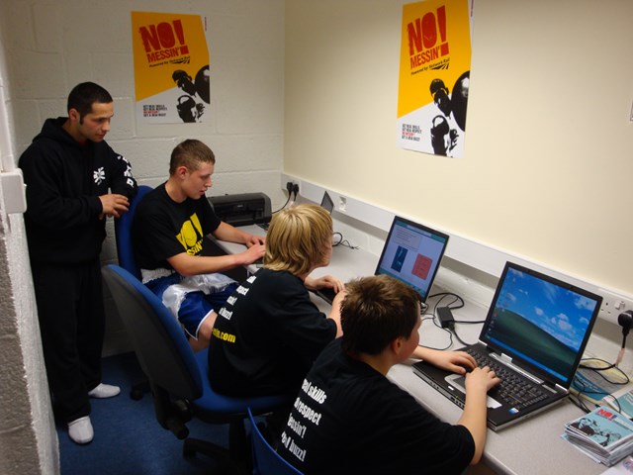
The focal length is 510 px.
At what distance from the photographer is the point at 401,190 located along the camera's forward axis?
2.38 meters

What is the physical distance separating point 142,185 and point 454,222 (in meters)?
1.61

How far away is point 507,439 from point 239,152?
234cm

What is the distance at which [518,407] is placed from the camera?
135 cm

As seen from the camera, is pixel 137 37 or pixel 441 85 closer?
pixel 441 85

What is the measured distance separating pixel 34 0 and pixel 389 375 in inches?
92.4

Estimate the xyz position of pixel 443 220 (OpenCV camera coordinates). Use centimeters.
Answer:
(55, -7, 218)

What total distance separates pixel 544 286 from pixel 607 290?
23cm

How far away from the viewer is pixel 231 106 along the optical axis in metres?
3.03

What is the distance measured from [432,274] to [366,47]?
4.00 ft

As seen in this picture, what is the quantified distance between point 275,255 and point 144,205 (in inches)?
34.1

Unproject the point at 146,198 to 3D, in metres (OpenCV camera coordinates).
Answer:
(-0.76, -0.17, 2.27)

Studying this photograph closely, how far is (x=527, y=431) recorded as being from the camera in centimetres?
129

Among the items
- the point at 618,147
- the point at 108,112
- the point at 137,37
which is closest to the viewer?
the point at 618,147

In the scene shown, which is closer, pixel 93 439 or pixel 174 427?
pixel 174 427

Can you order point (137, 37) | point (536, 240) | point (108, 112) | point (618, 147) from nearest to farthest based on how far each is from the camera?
1. point (618, 147)
2. point (536, 240)
3. point (108, 112)
4. point (137, 37)

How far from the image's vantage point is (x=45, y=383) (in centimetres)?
198

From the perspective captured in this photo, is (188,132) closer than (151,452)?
No

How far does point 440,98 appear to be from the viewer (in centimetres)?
209

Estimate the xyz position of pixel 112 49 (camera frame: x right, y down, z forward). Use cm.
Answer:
(-106, -97, 263)

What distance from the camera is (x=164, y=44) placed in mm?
2750

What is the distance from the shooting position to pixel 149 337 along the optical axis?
1.61 meters

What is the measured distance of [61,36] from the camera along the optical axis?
98.5 inches
